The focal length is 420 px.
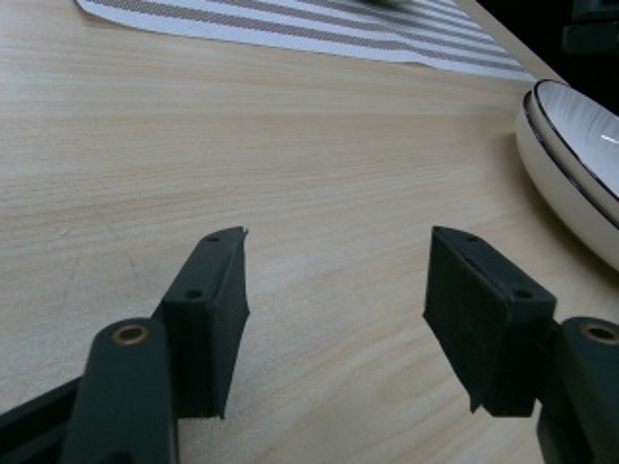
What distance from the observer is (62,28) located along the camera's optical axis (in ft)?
0.512

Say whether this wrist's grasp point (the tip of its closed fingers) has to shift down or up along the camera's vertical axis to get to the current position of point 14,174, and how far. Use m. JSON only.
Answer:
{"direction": "up", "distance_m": 0.022}

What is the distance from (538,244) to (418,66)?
0.530ft

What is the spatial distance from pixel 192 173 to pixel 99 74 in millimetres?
52

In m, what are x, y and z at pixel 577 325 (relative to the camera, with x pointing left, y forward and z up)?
(-0.041, 0.065, -0.014)

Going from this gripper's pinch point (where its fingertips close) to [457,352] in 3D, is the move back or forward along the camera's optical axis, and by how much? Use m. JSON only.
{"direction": "back", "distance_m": 0.027}

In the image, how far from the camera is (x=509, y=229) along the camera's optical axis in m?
0.226

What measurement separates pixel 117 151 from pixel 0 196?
0.122ft

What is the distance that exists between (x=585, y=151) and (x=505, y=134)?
67 millimetres

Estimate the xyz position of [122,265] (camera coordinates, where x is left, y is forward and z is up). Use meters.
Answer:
(0.051, 0.114, -0.009)

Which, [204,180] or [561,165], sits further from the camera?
[561,165]

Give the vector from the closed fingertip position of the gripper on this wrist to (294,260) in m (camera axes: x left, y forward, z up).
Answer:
(0.014, 0.031, -0.003)

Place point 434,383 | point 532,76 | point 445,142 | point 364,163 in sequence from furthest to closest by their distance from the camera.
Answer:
1. point 532,76
2. point 445,142
3. point 364,163
4. point 434,383

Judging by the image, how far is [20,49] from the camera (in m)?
0.140

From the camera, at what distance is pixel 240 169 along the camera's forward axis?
0.519 feet

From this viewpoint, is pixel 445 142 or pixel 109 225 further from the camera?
pixel 445 142

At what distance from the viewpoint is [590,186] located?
0.216 m

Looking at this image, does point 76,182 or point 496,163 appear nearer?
point 76,182

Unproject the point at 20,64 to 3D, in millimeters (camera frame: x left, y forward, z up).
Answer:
(96, 136, 55)

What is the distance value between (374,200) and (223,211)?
7.3 cm

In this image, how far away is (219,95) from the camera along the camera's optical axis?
0.179m

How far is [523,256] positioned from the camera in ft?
0.708

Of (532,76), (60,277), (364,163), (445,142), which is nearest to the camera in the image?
(60,277)

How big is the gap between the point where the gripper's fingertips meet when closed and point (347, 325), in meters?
0.035

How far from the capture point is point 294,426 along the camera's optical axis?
109 millimetres

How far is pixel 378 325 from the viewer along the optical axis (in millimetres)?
143

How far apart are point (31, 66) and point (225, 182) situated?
0.075 meters
